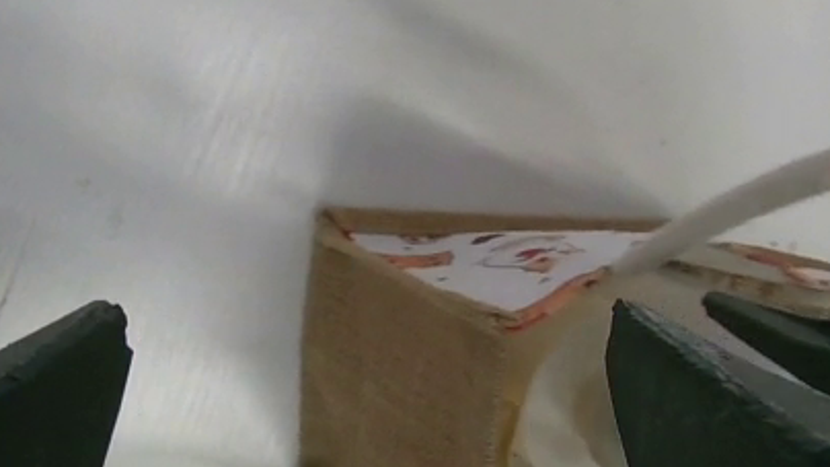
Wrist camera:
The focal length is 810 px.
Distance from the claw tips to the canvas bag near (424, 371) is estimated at thirteen centimetres.
